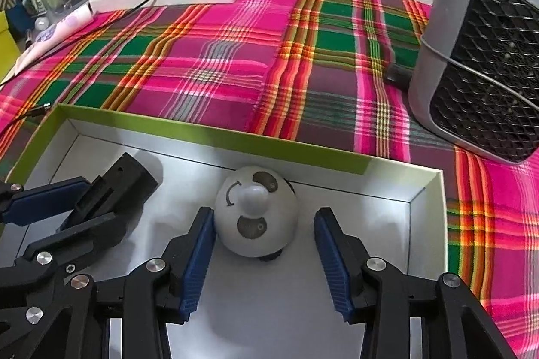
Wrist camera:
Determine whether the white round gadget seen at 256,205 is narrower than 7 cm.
yes
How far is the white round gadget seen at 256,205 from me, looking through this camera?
11.1 cm
